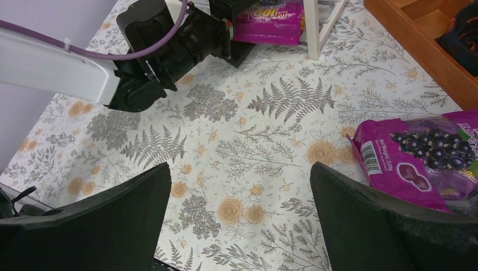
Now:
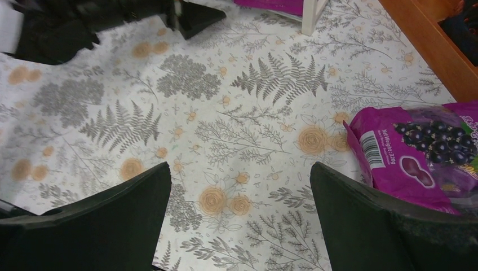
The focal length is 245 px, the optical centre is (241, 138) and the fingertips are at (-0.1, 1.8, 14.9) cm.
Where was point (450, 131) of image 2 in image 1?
[446, 138]
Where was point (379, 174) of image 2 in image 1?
[376, 180]
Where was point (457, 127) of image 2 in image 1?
[453, 134]
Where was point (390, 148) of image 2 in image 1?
[387, 156]
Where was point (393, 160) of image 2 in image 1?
[390, 166]
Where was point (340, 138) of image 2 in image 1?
[348, 151]
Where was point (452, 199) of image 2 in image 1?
[449, 202]
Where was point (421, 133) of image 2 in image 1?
[417, 141]
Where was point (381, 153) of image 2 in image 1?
[378, 161]
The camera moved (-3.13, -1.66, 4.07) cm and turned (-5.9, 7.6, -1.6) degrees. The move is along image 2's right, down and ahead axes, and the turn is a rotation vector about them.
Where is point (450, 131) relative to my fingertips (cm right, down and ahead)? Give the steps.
Match in image 1: (446, 138)
Lens distortion: small
Without the rotation = (446, 138) rotated by (5.9, -7.6, 1.6) degrees = (397, 119)
Disparity in x = 397 - 450 = -53 px
Pixels from centre = 397 - 241 = 156 px
Depth = (focal length * move right - pixels from centre * move ahead) / disparity = (245 * (-3.13) - 156 * 4.07) / (-53) = (-766.85 - 634.92) / (-53) = -1401.77 / (-53) = 26.4 cm
Right of the camera: about 22.9 cm
Down from the camera: about -0.7 cm
From the fingertips = (right, down, depth) - fingertips = (22.9, -0.7, 26.4) - (-0.1, 1.8, 14.9) = (23.0, -2.5, 11.5) cm
Would the fingertips close on that exact spot? no
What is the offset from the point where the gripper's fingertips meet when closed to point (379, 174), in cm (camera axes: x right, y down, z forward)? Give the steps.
Match in image 1: (376, 180)
Lens distortion: small
Without the rotation = (376, 180) rotated by (5.9, -7.6, 1.6) degrees = (334, 156)
Disparity in x = 334 - 379 = -45 px
Pixels from centre = 334 - 241 = 93 px
Depth = (focal length * move right - pixels from centre * move ahead) / disparity = (245 * (-3.13) - 93 * 4.07) / (-45) = (-766.85 - 378.51) / (-45) = -1145.36 / (-45) = 25.5 cm
Right of the camera: about 14.5 cm
Down from the camera: about 3.8 cm
From the fingertips = (right, down, depth) - fingertips = (14.5, 3.8, 25.5) - (-0.1, 1.8, 14.9) = (14.6, 2.0, 10.6) cm
Would the fingertips close on that exact spot? no
